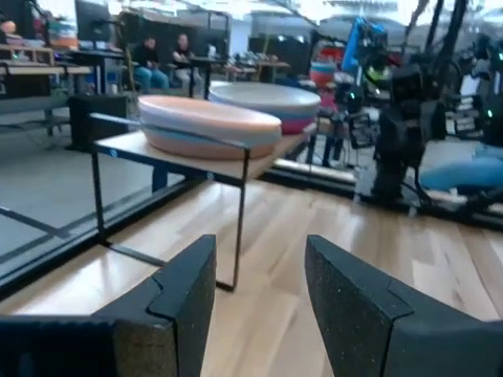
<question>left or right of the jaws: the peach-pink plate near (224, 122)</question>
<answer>Left.</answer>
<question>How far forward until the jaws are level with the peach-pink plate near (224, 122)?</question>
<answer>27.2 cm.</answer>
